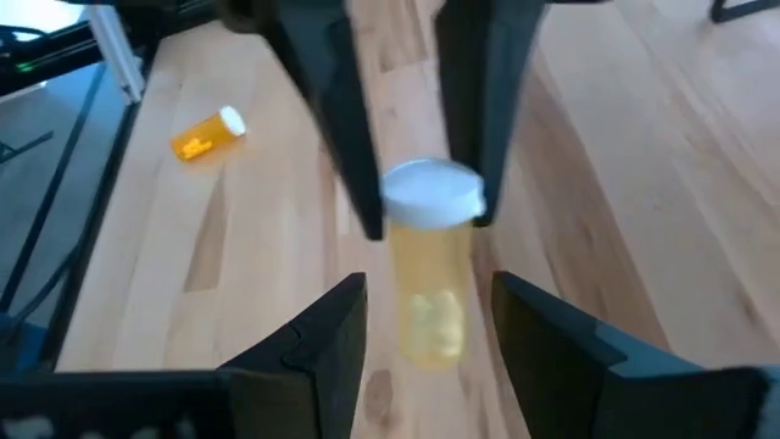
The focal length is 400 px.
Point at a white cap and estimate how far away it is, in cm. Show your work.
Position in the image: (433, 193)
Edges: (382, 193), (483, 193)
Size in the image = 483 - 382 = 101 px
Real size ~ 2.7 cm
Depth = focal length * real size / size in the image = 400 * 2.7 / 101 = 10.7 cm
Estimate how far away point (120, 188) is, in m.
0.367
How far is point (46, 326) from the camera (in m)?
0.305
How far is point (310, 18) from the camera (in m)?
0.094
